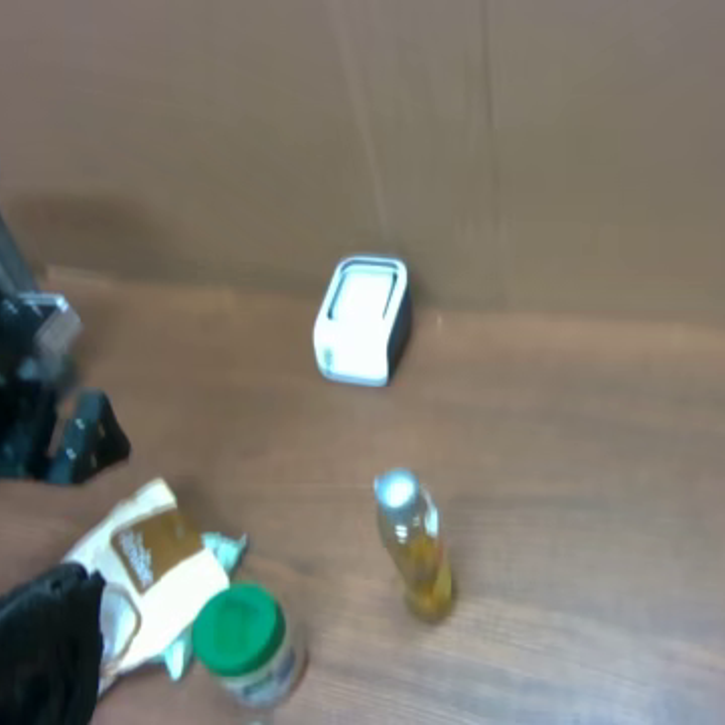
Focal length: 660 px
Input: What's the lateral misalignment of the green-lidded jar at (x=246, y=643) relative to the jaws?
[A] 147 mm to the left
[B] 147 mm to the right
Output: A
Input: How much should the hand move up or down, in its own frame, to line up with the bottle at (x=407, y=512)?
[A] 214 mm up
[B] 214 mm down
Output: B
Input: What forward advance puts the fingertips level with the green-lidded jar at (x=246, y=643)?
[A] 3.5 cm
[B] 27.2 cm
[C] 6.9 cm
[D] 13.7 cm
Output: B
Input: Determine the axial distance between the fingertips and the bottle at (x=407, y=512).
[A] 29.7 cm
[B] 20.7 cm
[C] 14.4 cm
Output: A
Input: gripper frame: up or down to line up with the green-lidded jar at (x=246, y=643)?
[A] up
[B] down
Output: B
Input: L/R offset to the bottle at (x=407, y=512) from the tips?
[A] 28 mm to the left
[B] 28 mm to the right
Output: A
